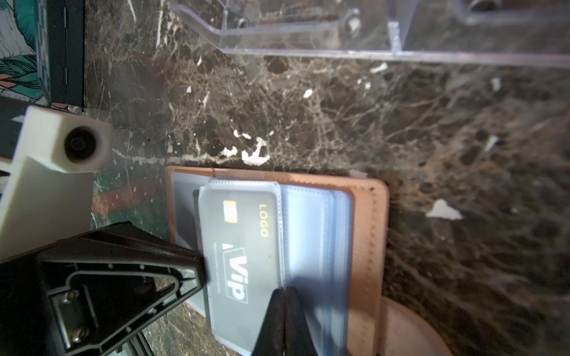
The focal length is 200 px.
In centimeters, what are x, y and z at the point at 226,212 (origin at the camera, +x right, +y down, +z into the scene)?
(-3.0, 1.4, 10.6)

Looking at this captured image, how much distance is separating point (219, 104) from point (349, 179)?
0.306ft

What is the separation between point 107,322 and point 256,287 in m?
0.10

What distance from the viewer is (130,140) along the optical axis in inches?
8.72

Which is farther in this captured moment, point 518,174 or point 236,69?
point 236,69

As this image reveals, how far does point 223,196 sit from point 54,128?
0.325 ft

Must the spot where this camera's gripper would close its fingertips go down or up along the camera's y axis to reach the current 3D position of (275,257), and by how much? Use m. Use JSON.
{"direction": "up", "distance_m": 0.018}

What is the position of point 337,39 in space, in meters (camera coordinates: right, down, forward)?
(0.022, -0.054, 0.079)

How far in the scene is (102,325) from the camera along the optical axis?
115 mm

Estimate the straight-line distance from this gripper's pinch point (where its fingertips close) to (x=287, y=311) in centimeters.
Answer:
1.9

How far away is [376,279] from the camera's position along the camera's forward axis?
7.4 centimetres

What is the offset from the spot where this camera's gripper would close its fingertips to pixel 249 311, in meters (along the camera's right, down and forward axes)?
(-0.018, 0.013, 0.010)

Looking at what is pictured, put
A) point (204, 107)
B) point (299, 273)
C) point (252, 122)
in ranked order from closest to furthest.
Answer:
1. point (299, 273)
2. point (252, 122)
3. point (204, 107)

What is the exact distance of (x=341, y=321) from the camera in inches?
3.20

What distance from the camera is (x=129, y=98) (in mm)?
214

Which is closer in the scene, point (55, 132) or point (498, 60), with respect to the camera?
point (498, 60)

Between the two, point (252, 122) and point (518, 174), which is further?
point (252, 122)

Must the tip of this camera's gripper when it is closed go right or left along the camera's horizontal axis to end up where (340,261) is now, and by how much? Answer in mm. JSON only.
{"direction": "right", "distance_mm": 22}

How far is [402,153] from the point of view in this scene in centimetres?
6.9

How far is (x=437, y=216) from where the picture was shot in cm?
6.5

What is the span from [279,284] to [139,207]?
0.652 feet

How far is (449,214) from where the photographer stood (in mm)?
63

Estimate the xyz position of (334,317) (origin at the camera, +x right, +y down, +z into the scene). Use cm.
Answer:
(2.1, 5.2, 8.3)

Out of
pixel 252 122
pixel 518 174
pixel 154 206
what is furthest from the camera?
pixel 154 206

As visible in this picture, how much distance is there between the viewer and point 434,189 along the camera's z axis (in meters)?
0.07

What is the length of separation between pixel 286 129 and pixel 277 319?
75 mm

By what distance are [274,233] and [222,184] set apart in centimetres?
3.8
